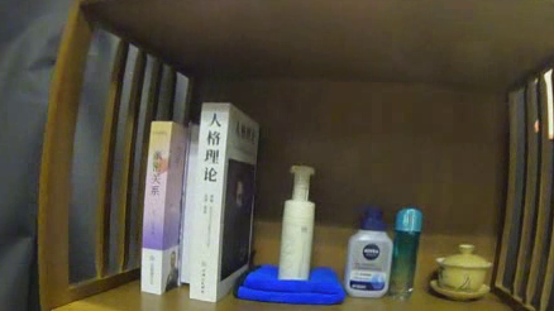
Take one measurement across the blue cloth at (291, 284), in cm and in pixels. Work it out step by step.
True span: about 12.7 cm
Edge pixels: (241, 283), (341, 286)
Span in the image = sqrt((341 - 241)^2 + (286 - 283)^2) = 100 px
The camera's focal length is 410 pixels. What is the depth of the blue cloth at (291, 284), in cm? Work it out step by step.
Depth = focal length * true span / span in the image = 410 * 12.7 / 100 = 52.1 cm
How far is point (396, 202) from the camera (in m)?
0.643
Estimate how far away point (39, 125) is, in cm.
88.4
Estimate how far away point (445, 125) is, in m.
0.623
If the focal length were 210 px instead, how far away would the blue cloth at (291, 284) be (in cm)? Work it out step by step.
Depth = focal length * true span / span in the image = 210 * 12.7 / 100 = 26.7 cm
